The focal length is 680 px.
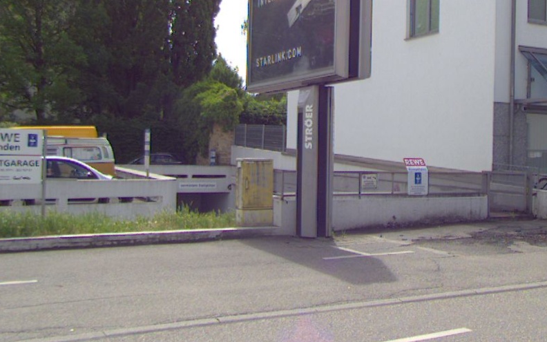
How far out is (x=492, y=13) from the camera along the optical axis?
54.0ft

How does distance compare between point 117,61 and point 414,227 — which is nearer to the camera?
point 414,227

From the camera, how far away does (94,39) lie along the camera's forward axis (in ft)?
134

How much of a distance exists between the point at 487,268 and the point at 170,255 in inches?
165

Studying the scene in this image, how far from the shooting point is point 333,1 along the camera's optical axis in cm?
1035

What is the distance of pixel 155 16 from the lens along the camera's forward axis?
40.6 meters

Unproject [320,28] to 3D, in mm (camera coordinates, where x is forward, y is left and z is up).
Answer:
(11123, -772, 2263)

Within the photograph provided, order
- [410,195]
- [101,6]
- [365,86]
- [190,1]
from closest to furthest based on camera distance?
1. [410,195]
2. [365,86]
3. [101,6]
4. [190,1]

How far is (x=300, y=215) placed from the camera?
11483mm

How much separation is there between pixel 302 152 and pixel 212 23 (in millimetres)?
37045

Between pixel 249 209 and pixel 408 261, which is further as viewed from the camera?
pixel 249 209

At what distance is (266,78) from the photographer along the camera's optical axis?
12.6m

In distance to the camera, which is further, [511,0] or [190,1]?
[190,1]

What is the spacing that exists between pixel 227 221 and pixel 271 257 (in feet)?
9.59

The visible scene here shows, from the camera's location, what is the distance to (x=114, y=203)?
60.5ft

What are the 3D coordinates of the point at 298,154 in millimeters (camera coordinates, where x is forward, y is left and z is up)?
(11460, -430, 272)

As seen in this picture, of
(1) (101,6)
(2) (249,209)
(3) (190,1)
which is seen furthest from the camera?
(3) (190,1)

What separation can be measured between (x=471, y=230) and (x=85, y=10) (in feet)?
105

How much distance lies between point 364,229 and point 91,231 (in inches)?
178

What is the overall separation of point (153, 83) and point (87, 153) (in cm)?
2162

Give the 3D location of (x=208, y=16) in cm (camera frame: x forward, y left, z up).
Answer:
(4428, 418, 969)

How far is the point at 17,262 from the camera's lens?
8.74m

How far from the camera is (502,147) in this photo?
1671 cm
